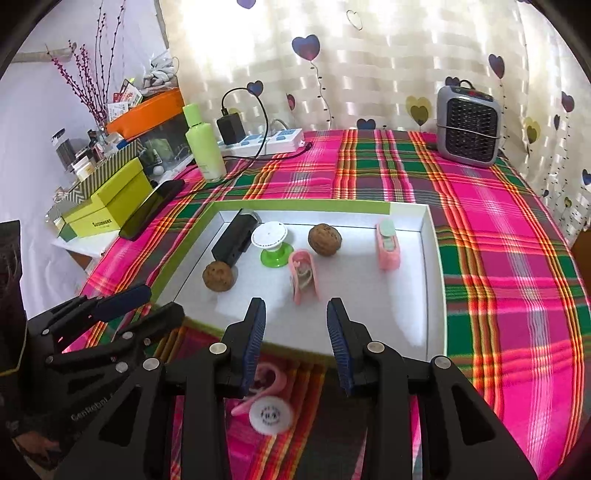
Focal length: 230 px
Question: in the picture how much farther away the spot at pixel [303, 139] is than the spot at pixel [406, 172]
Answer: 14.8 centimeters

Question: Let me know the depth of the spot at pixel [274, 141].
Answer: 40.9 centimeters

Question: Estimate the real-world distance between the spot at pixel [258, 428] and the spot at pixel [303, 139].
Answer: 47.9 centimeters

Question: How far back from the lens is the spot at pixel [258, 428]?
Answer: 10.6 centimeters

